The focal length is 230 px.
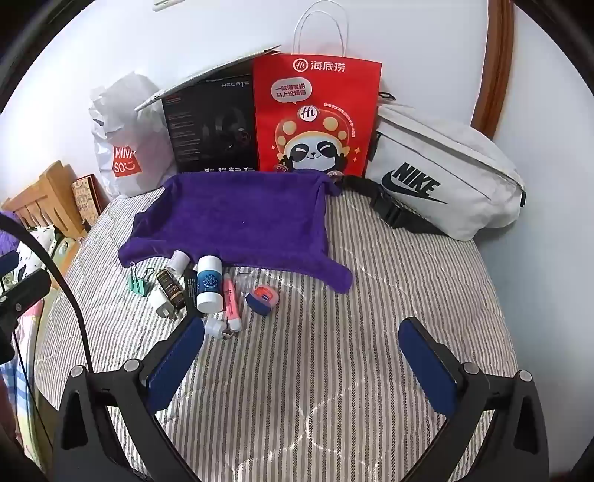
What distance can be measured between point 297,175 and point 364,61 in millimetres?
265

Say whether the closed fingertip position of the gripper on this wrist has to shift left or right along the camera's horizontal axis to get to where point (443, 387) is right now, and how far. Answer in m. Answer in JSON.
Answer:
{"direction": "right", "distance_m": 0.050}

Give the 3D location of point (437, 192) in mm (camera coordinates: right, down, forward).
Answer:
(247, -109, 355)

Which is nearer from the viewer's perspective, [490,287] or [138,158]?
[490,287]

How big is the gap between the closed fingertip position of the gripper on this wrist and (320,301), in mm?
179

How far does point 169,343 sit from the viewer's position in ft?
0.256

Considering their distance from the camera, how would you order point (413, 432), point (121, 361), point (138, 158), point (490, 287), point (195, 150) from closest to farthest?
1. point (413, 432)
2. point (121, 361)
3. point (490, 287)
4. point (138, 158)
5. point (195, 150)

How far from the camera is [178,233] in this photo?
37.5 cm

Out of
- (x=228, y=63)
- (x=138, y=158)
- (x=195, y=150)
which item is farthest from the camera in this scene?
(x=195, y=150)

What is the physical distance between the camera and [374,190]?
43.7 centimetres

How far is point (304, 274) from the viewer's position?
327 mm

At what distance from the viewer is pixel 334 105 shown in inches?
14.11

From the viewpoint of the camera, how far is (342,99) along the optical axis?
0.349 m

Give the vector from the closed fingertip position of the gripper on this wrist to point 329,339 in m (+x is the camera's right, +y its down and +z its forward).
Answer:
(0.034, 0.072, 0.140)

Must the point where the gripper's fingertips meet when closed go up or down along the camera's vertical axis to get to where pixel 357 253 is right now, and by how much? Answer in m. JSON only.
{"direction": "up", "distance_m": 0.035}

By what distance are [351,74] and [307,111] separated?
0.367ft

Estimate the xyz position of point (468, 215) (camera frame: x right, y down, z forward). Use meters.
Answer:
(0.307, -0.067, 0.335)

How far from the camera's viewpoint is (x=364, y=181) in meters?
0.452

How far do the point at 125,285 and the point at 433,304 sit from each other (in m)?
0.504

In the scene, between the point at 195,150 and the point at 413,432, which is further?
the point at 195,150

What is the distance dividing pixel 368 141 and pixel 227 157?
0.306 metres

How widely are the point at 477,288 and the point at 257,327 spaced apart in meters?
0.373

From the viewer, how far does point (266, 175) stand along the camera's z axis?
0.440m

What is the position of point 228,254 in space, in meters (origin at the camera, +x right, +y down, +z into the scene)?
(-0.105, 0.003, 0.316)

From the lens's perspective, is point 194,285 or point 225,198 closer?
point 194,285

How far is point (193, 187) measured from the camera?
0.449 meters

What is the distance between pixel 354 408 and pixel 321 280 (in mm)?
179
